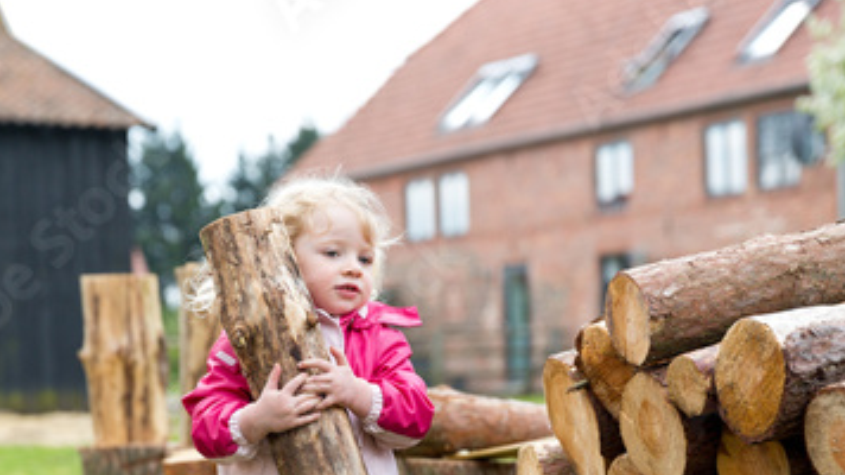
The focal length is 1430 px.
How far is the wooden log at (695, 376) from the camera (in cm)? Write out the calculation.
Edges: (693, 351), (693, 418)
Real size: about 16.0 cm
Size in the image = 418 - 351 = 67 px
Distance = focal length * real size / size in the image = 1430 * 16.0 / 67 = 341.5 cm
